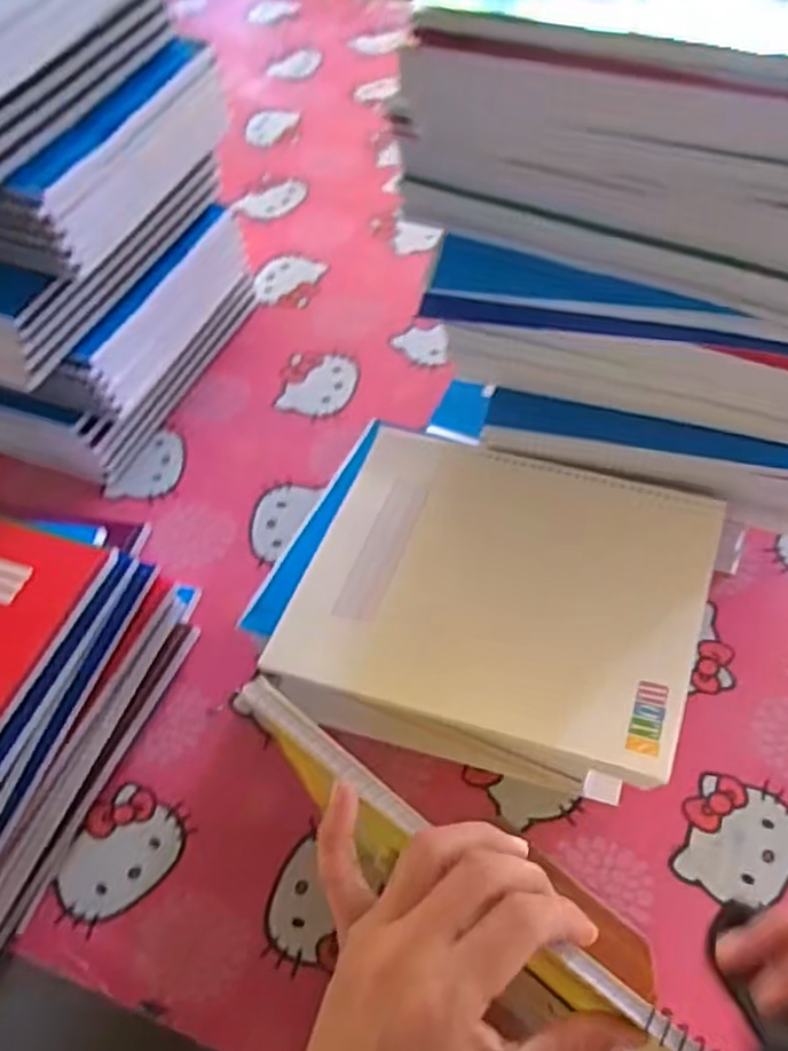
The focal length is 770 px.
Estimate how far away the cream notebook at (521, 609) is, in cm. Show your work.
Opposite edges: (301, 572), (695, 664)
Actual span ≈ 26.2 cm
Span in the image = √((695 − 301)² + (664 − 572)²) = 405 px
Depth = focal length × actual span / span in the image = 770 × 26.2 / 405 = 49.8 cm
